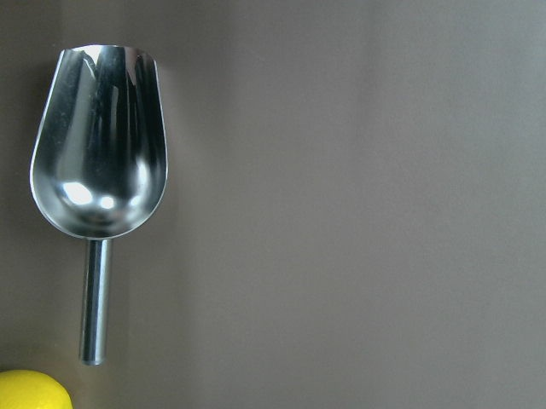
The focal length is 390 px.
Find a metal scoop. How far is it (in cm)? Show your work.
Location: (99, 165)
Edges: (31, 188), (150, 215)
Size in pixels = √((150 - 31)² + (215 - 188)²) = 122 px
Actual size ≈ 8.7 cm
Distance = focal length · actual size / size in pixels = 390 · 8.7 / 122 = 27.8 cm
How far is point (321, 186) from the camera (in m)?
0.337
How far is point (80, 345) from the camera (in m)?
0.296
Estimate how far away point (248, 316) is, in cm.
35.4
